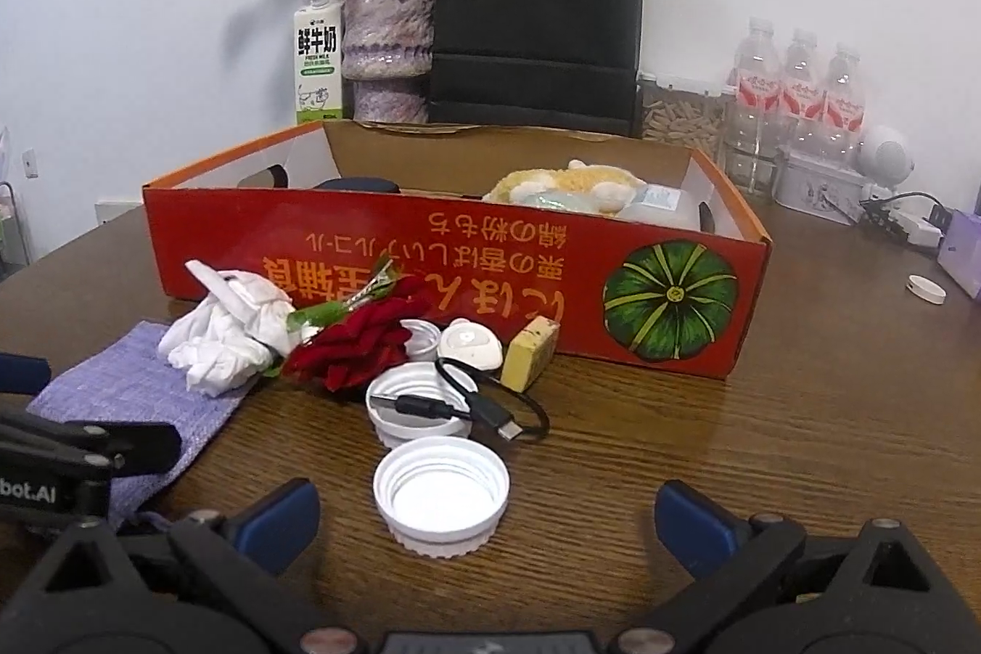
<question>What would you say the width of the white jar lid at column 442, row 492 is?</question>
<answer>Probably around 1.6 inches.</answer>
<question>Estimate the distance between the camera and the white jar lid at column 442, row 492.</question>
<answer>Somewhere near 6.4 inches.</answer>
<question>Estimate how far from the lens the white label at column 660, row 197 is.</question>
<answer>Maybe 10.3 inches.</answer>
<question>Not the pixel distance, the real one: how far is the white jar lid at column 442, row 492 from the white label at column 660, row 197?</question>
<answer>The distance is about 7.4 inches.</answer>
